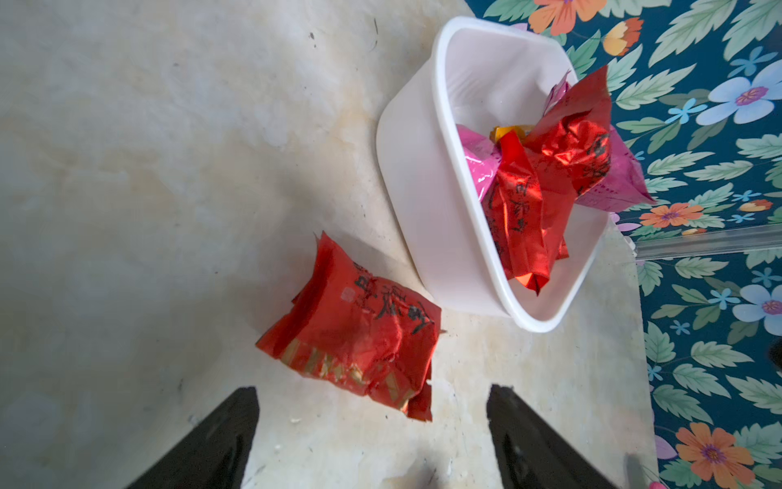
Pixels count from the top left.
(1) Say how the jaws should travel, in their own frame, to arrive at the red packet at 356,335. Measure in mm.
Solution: Left by 10 millimeters, up by 5 millimeters and forward by 24 millimeters
